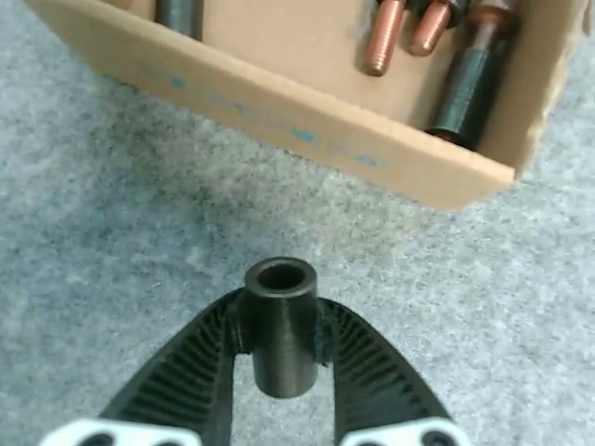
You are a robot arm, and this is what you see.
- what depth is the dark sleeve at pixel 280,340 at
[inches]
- 4.4 in
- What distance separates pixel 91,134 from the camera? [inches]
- 6.5 in
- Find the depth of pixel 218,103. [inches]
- 5.6 in
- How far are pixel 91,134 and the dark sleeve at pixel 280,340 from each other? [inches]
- 4.5 in
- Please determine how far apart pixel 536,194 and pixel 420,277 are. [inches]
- 2.2 in
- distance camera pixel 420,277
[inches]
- 6.3 in
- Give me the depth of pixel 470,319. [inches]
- 6.3 in
